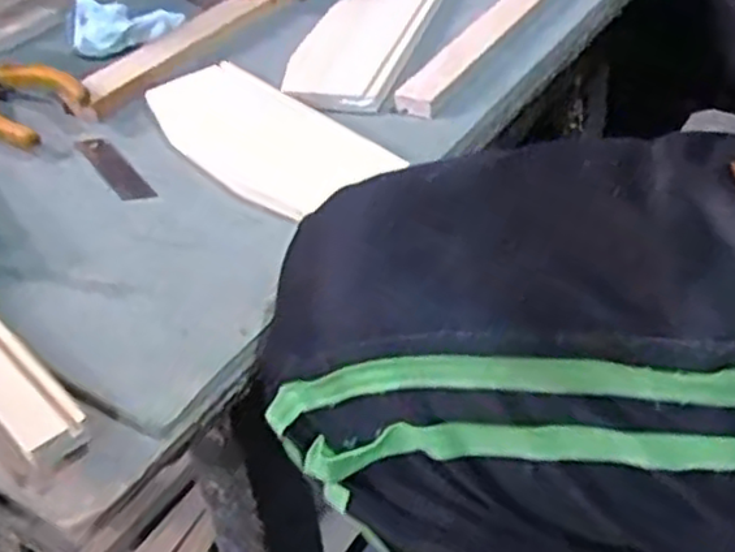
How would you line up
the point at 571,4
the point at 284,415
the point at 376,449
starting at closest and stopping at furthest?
the point at 376,449
the point at 284,415
the point at 571,4

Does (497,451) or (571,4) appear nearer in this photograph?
(497,451)

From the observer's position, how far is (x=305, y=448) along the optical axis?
308 mm

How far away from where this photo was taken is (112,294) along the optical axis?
0.374 meters

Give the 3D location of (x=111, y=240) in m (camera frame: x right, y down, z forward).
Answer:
(-0.125, -0.018, 0.407)

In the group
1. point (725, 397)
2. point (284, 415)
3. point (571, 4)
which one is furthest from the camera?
point (571, 4)

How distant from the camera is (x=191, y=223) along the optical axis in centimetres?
40.8

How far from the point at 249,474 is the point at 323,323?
14.7cm

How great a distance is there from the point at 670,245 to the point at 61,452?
0.222 m

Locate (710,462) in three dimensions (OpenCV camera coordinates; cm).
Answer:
(10.6, 5.8, 26.6)

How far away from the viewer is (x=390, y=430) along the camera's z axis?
0.942 ft

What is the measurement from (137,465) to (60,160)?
0.236 metres

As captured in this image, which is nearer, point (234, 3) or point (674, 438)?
point (674, 438)

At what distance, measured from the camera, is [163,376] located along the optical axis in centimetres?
33.7

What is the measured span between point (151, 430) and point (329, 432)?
71 millimetres

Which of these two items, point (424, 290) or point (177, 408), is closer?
point (424, 290)

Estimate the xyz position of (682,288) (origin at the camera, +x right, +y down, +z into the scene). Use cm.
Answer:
(9.7, 0.4, 26.7)

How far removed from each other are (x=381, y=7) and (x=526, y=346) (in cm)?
37.9

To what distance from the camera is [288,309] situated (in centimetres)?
33.2

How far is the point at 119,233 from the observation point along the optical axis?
41.1cm

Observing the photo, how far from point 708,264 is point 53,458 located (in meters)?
0.233

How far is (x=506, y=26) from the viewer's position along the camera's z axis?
541mm

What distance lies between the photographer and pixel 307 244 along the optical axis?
0.340 metres
